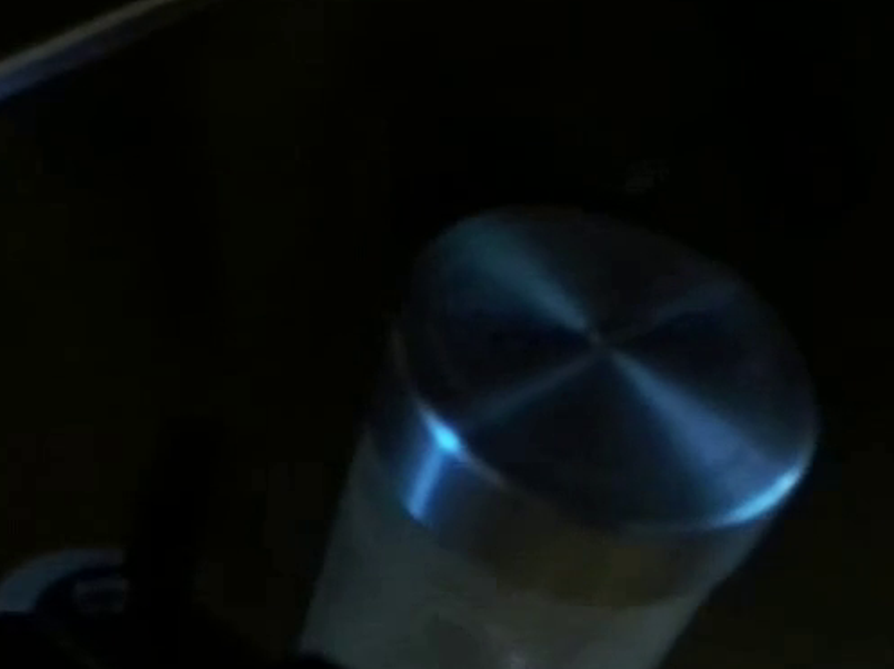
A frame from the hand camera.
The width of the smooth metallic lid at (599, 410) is 4 centimetres.
